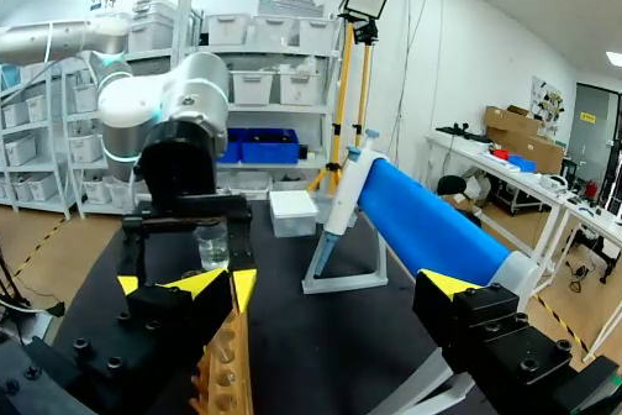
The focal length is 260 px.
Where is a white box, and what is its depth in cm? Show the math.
Position in the image: (293, 210)
Endpoints: (271, 214), (316, 212)
Size in pixels = √((316 − 271)² + (214 − 212)²) = 45 px
True size ≈ 10.4 cm
Distance from the camera = focal length × true size / size in pixels = 260 × 10.4 / 45 = 60.1 cm
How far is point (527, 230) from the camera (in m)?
2.225
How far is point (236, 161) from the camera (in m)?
1.801
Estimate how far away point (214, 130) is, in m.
0.280
